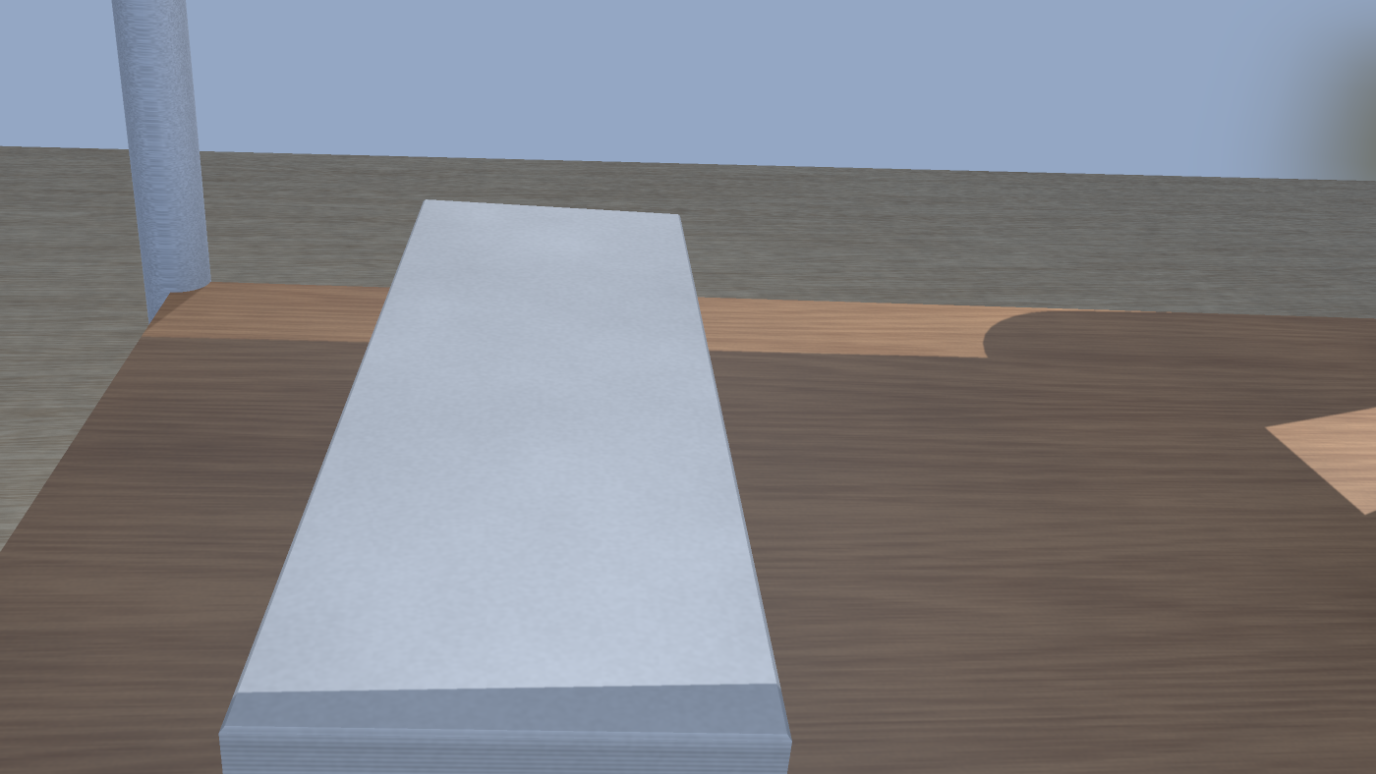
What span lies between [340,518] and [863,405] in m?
0.163

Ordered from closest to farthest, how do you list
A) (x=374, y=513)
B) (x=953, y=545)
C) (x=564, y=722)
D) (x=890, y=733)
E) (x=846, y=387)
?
(x=564, y=722), (x=374, y=513), (x=890, y=733), (x=953, y=545), (x=846, y=387)

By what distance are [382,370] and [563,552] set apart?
0.046m

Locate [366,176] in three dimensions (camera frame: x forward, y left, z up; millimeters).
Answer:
(4374, 1145, 750)

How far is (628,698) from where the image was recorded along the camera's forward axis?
0.342 feet

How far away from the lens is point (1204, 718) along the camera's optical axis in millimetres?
184

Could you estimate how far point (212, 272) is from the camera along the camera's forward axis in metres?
3.460

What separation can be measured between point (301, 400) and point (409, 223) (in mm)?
3844

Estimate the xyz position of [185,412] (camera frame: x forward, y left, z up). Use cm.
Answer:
(24.1, 9.9, -0.5)

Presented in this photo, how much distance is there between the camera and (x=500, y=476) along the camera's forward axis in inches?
5.32

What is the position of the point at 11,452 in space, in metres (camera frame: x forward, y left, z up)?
(2.517, 1.385, -0.134)

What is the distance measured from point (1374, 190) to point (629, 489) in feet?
20.268

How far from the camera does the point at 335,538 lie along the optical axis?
0.122 meters

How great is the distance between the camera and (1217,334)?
32.7 cm

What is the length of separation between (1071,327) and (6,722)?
0.256 meters

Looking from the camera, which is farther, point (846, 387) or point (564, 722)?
point (846, 387)

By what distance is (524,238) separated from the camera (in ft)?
0.672

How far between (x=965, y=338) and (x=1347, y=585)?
0.112 meters

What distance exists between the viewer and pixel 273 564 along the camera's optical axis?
19.9 centimetres

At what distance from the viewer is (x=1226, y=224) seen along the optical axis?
187.23 inches

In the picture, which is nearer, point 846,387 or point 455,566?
point 455,566

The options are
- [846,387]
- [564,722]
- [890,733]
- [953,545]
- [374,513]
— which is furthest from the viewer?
[846,387]
